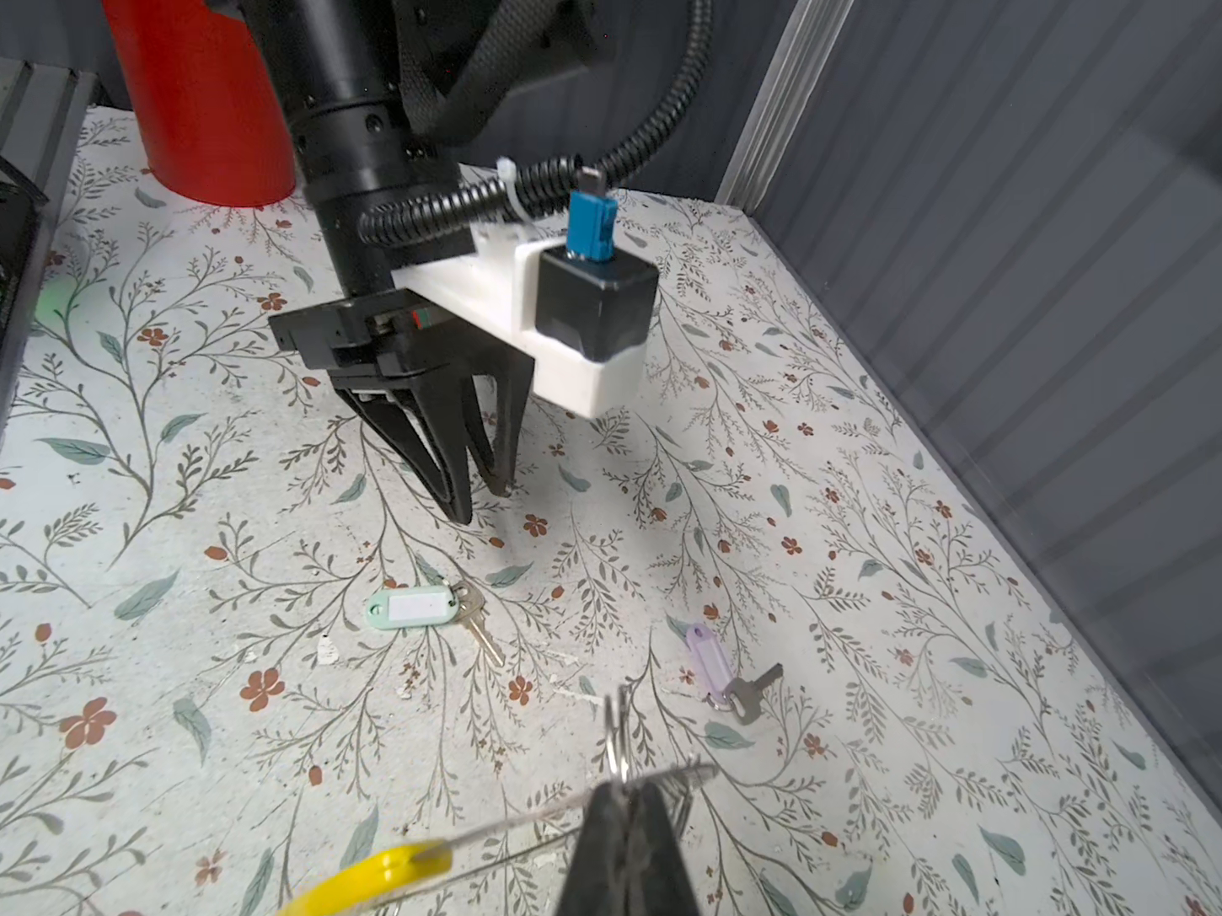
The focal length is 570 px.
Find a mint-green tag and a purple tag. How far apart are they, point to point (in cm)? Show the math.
Mint-green tag: pixel (411, 607), depth ≈ 31.4 cm
Purple tag: pixel (708, 660), depth ≈ 35.4 cm
Gap in the image plane ≈ 17.4 cm
Depth gap = 35.4 - 31.4 = 4.0 cm
Straight-line distance = √(gap in the image plane² + depth gap²) = √(17.4² + 4.0²) = 17.9 cm
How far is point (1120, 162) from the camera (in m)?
0.47
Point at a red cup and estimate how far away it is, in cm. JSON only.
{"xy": [200, 95], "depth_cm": 41.1}
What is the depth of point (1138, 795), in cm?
40.6
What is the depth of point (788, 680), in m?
0.37
